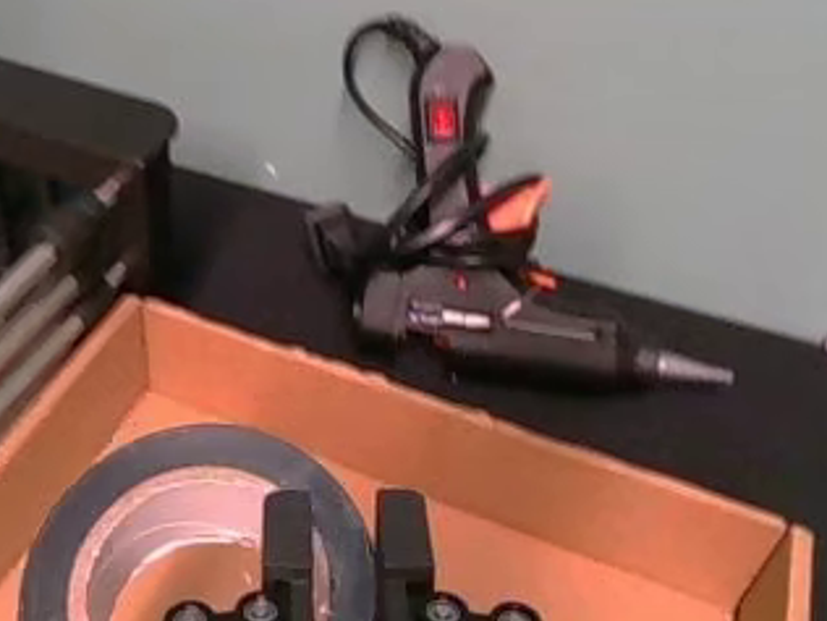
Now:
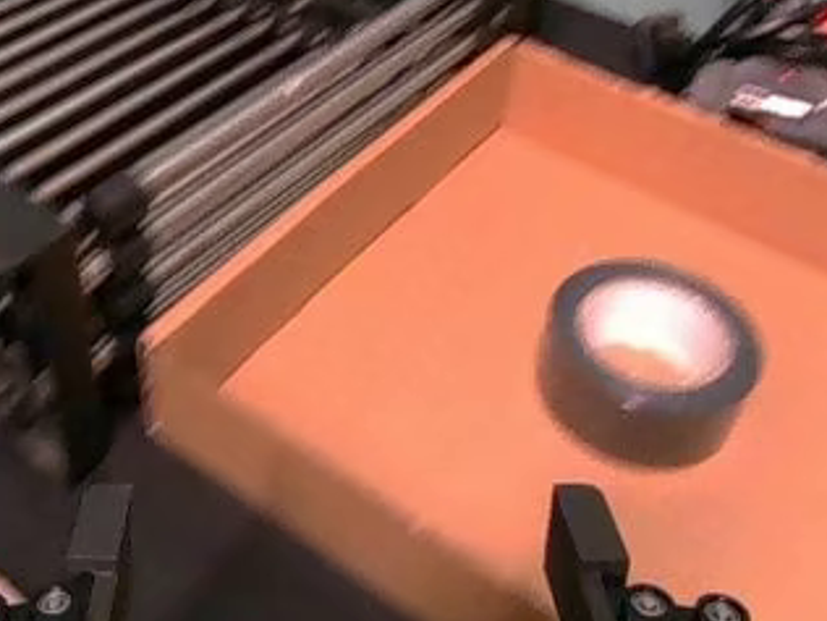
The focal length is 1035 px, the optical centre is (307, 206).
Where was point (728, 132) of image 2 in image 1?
[403, 390]
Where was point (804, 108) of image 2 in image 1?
[487, 320]
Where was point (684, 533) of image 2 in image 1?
out of view
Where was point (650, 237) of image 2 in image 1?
hidden
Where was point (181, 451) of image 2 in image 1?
out of view
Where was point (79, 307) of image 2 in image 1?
out of view
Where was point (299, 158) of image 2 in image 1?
out of view
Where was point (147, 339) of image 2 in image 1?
out of view
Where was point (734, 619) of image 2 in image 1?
on the gripper
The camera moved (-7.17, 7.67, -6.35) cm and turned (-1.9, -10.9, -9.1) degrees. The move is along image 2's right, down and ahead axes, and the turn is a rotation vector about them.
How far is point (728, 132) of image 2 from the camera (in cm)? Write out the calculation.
In image 1: (403, 390)
Lens distortion: small
With the camera's turn undone = (403, 390) rotated by (1.9, 10.9, 9.1) degrees = (577, 390)
Disparity in y = 390 − 132 = 258 px
Pixels from centre = 390 − 206 = 184 px
Depth = (focal length × move down − pixels from centre × move ahead) / disparity = (1035 × 7.67 − 184 × (-6.35)) / 258 = (7938.45 − (-1168.4)) / 258 = 9106.85 / 258 = 35.3 cm
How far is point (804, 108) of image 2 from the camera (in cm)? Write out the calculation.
In image 1: (487, 320)
Lens distortion: small
With the camera's turn undone = (487, 320) rotated by (1.9, 10.9, 9.1) degrees = (678, 335)
Disparity in y = 335 − 108 = 227 px
Pixels from centre = 335 − 206 = 129 px
Depth = (focal length × move down − pixels from centre × move ahead) / disparity = (1035 × 7.67 − 129 × (-6.35)) / 227 = (7938.45 − (-819.15)) / 227 = 8757.6 / 227 = 38.6 cm
